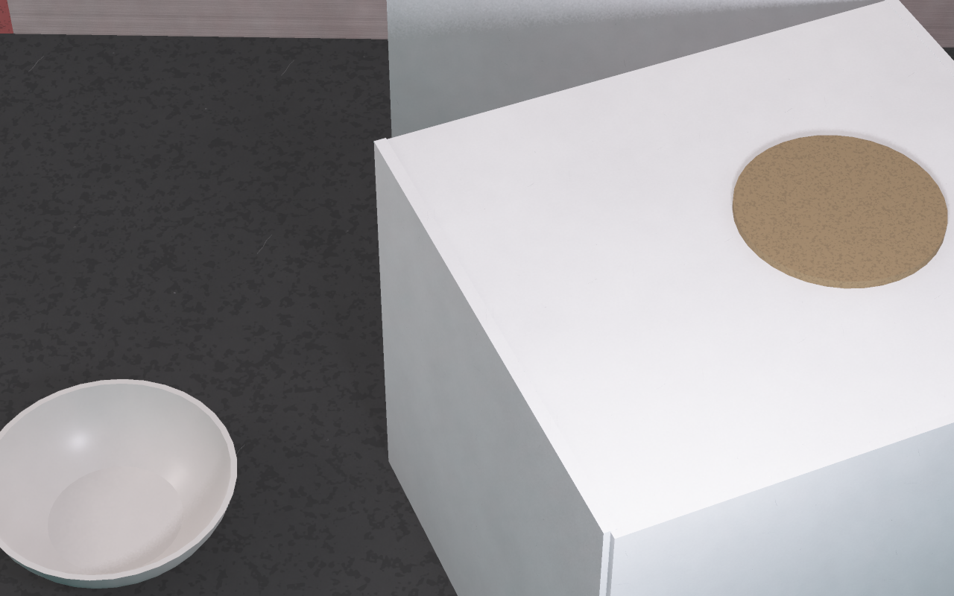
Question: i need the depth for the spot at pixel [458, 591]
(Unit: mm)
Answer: About 1015 mm.

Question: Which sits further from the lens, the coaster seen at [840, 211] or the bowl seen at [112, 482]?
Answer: The bowl.

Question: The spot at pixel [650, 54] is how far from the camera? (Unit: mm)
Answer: About 1066 mm.

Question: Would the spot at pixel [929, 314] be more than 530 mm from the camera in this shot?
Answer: Yes.

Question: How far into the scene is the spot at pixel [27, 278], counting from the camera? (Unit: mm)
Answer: About 1168 mm.

